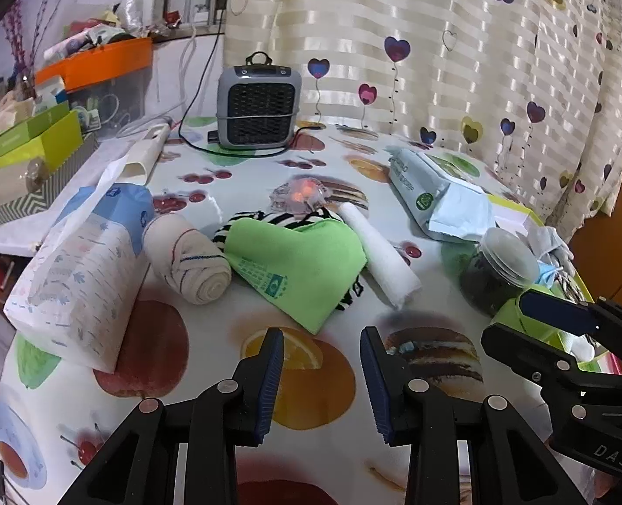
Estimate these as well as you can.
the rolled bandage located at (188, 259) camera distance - 16.4 cm.
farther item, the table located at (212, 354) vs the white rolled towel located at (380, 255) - The white rolled towel.
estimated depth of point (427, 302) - 22.1 cm.
